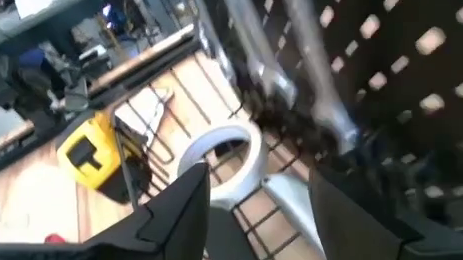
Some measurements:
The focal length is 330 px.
If the gripper ignored the item closer to the image's top edge, which of the wrenches near <321, 82> or the white tape roll near <227, 156> would it pick?
A: the white tape roll
B: the wrenches
A
Which is horizontally closer to the left edge of the image, the white tape roll near <227, 156> or the wrenches near <321, 82>?
A: the wrenches
B: the white tape roll
B
Going left to right through the image, is the wrenches near <321, 82> the first of the wrenches near <321, 82> and the white tape roll near <227, 156> you would count?
A: yes
B: no
B
With scissors working up from the picture's bottom, which of the white tape roll near <227, 156> or the wrenches near <321, 82> do they reach first?
A: the white tape roll
B: the wrenches
A
